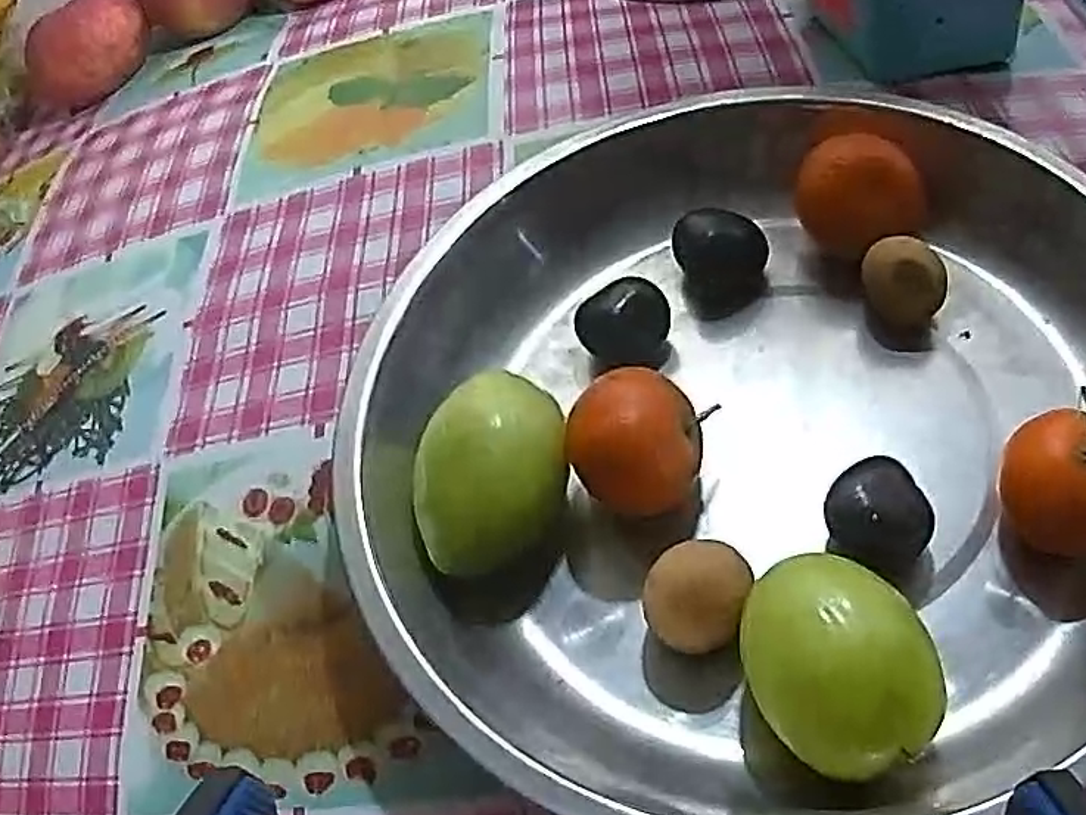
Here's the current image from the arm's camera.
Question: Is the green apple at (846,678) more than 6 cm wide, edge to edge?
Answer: No

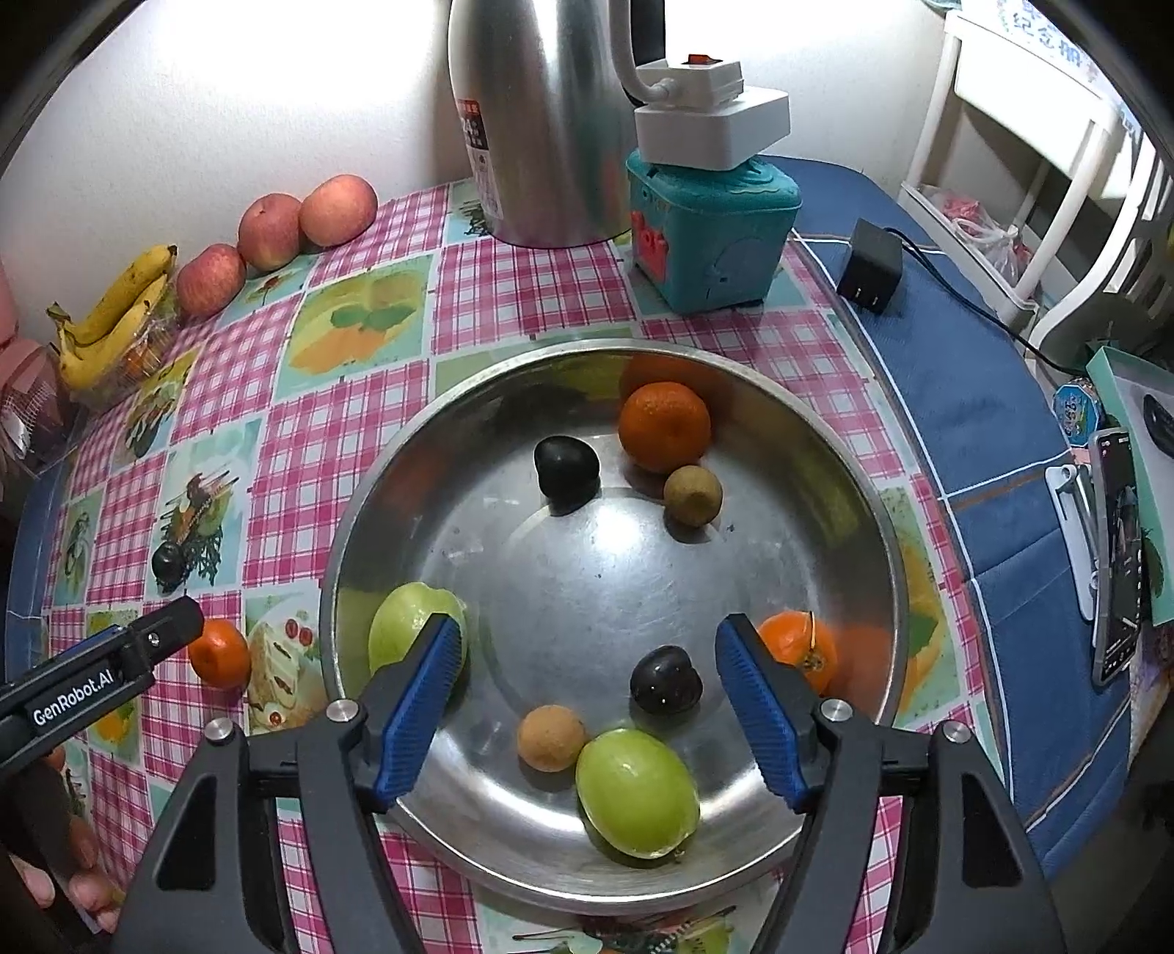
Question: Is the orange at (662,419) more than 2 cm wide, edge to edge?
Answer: Yes

